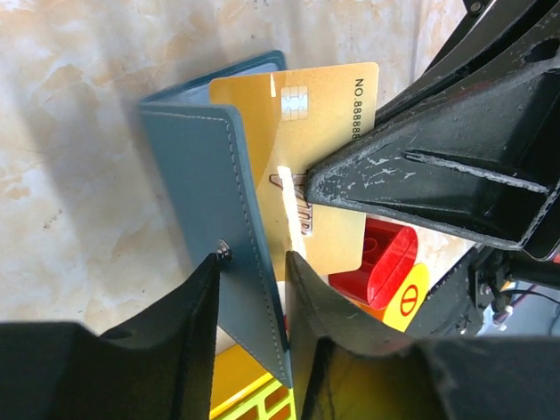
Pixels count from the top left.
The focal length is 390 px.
Of point (420, 364) and point (458, 214), the one farther from the camera is point (458, 214).
The distance of point (329, 294) from point (420, 364) is about 6.4 centimeters.
Point (63, 199) sits 14.3 centimeters from the camera.
From the viewpoint of this photo, point (500, 399) is 3.1 centimeters away.
The distance between the camera and point (165, 156) comes out to 15.2 centimeters.
